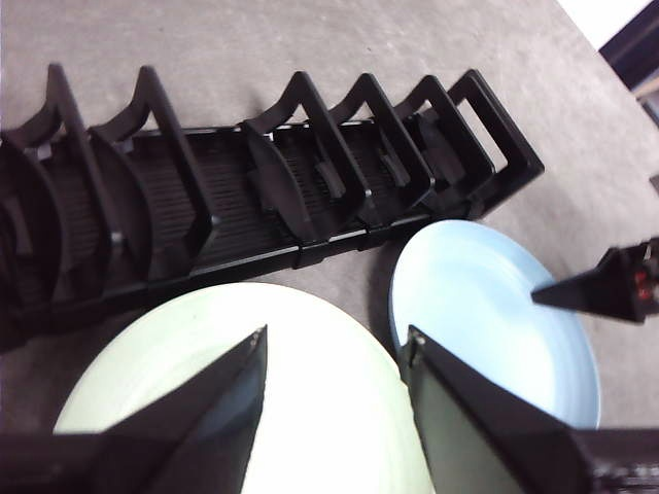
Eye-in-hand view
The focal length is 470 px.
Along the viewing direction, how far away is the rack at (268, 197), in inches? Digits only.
13.2

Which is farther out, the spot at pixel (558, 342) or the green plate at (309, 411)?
spot at pixel (558, 342)

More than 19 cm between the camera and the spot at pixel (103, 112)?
yes

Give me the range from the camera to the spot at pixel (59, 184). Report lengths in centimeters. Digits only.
26.8

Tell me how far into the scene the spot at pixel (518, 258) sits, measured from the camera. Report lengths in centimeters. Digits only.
43.1

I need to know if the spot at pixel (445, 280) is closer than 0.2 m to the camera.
no

